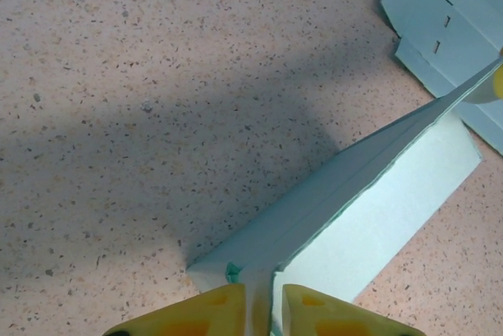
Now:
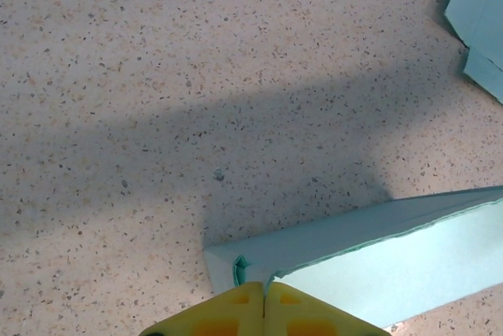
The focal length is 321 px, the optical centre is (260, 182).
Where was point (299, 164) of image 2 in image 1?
[233, 110]
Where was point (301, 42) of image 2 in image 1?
[246, 0]
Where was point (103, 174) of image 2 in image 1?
[12, 84]
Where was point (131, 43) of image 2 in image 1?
out of view
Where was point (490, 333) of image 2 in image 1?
[409, 298]
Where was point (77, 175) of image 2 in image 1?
out of view
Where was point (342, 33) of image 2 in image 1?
[287, 1]
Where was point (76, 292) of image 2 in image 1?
out of view
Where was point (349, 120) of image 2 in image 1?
[287, 79]
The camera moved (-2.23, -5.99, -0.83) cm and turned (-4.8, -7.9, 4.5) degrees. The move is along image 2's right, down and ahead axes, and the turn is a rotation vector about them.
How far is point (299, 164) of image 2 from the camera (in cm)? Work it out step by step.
Same point in image 1: (233, 110)
Lens distortion: small
Without the rotation = (233, 110) rotated by (4.8, 7.9, -4.5) degrees = (270, 82)
Shift in y = 82 - 164 = -82 px
Pixels from centre = 82 - 182 = -100 px
Depth = (focal length * move down - pixels from centre * move ahead) / shift = (321 * (-5.99) - (-100) * (-0.83)) / (-82) = (-1922.79 - 83) / (-82) = -2005.79 / (-82) = 24.5 cm
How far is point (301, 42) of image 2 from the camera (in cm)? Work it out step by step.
Same point in image 1: (246, 0)
Lens distortion: small
Without the rotation = (246, 0) rotated by (4.8, 7.9, -4.5) degrees = (275, -37)
Shift in y = -37 - 42 = -79 px
Pixels from centre = -37 - 182 = -219 px
Depth = (focal length * move down - pixels from centre * move ahead) / shift = (321 * (-5.99) - (-219) * (-0.83)) / (-79) = (-1922.79 - 181.77) / (-79) = -2104.56 / (-79) = 26.6 cm
